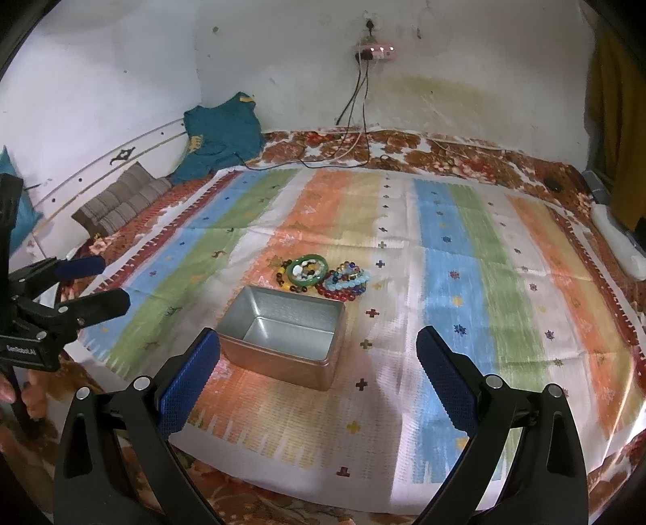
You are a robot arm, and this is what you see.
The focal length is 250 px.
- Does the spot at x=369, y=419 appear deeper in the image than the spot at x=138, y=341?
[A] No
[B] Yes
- A
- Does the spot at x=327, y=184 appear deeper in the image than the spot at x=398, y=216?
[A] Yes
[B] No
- A
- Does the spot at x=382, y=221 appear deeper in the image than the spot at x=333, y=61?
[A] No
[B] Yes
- A
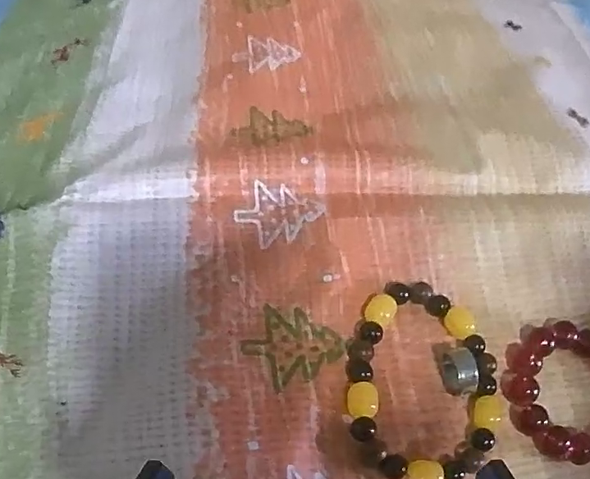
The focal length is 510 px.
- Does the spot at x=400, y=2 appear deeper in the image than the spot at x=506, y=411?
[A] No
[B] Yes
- B
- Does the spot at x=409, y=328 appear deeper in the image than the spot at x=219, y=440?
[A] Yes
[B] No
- A
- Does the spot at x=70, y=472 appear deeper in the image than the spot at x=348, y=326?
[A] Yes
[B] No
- B
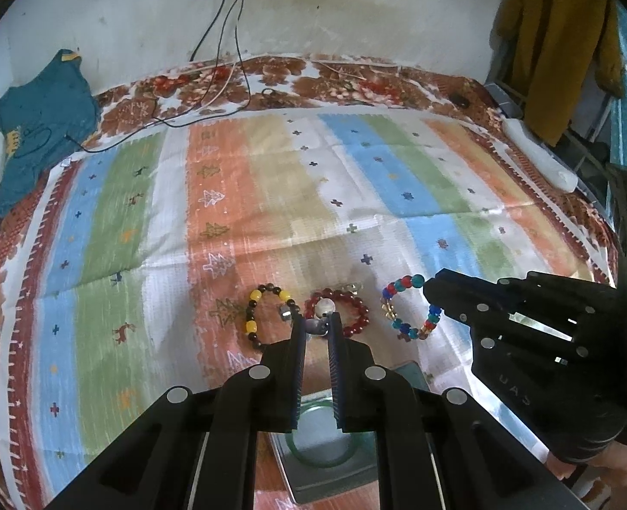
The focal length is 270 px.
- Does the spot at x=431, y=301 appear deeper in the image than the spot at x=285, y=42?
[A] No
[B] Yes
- A
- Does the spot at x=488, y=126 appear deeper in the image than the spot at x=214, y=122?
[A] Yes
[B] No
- A
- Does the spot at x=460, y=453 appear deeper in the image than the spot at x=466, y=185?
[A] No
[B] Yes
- A
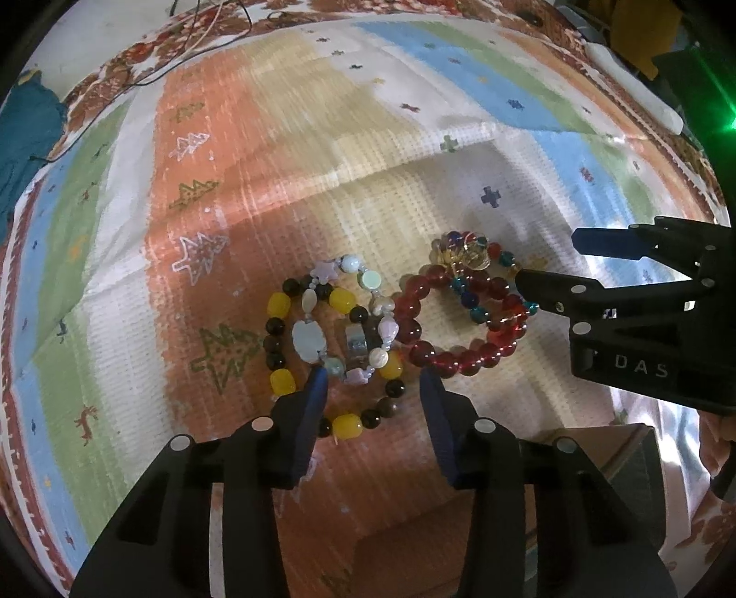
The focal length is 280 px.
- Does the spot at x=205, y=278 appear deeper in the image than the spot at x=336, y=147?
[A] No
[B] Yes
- A
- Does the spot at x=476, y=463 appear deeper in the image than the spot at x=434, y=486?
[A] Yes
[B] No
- B
